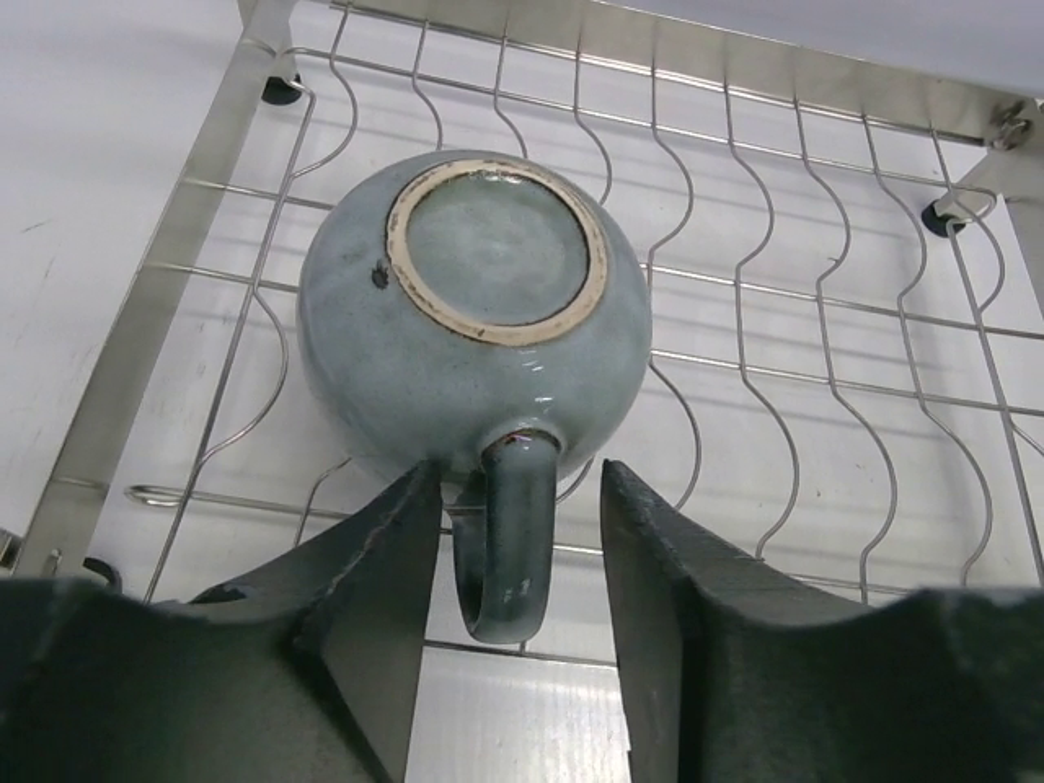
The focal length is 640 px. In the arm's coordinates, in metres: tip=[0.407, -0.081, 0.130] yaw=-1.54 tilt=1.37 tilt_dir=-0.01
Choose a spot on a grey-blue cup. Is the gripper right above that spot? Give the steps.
Grey-blue cup: at (477, 322)
Spot straight below the gripper: (523, 475)
Gap right in the picture ≈ -0.014 m
Gap up in the picture ≈ 0.025 m
Picture right, in the arm's axes = (cos(yaw), sin(yaw)) = (cos(-1.54), sin(-1.54)) = (0.031, -1.000)
Picture up, in the arm's axes = (-sin(yaw), cos(yaw)) = (1.000, 0.031)
Move = gap right * picture right + gap up * picture up = -0.014 * (0.031, -1.000) + 0.025 * (1.000, 0.031) = (0.025, 0.015) m
Goal = tip + move = (0.407, -0.081) + (0.025, 0.015) = (0.432, -0.066) m
Length of the move = sqrt(0.025^2 + 0.015^2) = 0.029 m
Lined up (within 0.02 m)? 0.029 >= 0.02, so no
